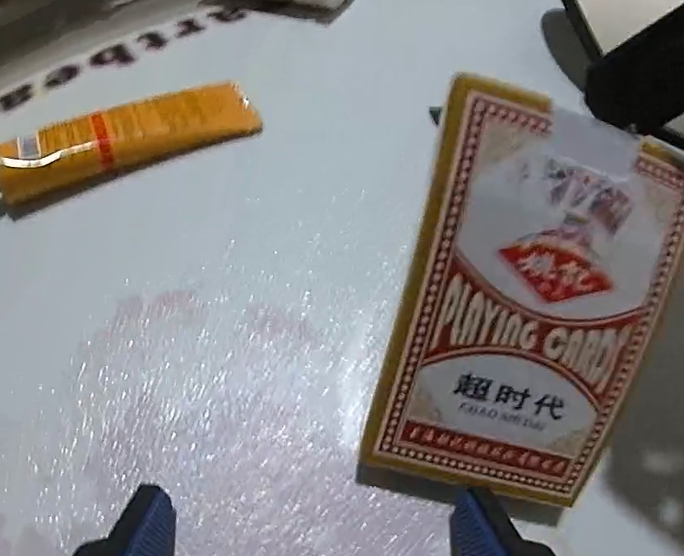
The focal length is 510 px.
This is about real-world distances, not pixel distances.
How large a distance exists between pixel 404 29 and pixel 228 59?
9.4cm

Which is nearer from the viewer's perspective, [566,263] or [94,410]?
[566,263]

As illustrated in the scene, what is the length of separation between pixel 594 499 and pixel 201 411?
0.11m

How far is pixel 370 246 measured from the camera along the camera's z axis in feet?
0.52

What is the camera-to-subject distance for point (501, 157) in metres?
0.09

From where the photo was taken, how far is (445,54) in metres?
0.23

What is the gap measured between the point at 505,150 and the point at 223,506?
10.2 centimetres

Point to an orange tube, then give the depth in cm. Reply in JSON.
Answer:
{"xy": [123, 140], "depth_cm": 16.7}

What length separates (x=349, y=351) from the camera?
5.45 inches

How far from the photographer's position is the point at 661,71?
75 millimetres

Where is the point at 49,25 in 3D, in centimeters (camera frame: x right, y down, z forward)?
(-17.6, -16.9, 25.2)

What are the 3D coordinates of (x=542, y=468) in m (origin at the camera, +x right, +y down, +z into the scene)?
(0.047, 0.042, 0.103)

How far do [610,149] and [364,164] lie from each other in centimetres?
10.8

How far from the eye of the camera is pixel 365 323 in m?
0.14

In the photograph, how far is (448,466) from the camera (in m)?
0.11

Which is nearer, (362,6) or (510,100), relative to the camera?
(510,100)

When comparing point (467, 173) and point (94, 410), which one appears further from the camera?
point (94, 410)

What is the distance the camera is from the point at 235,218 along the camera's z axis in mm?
163
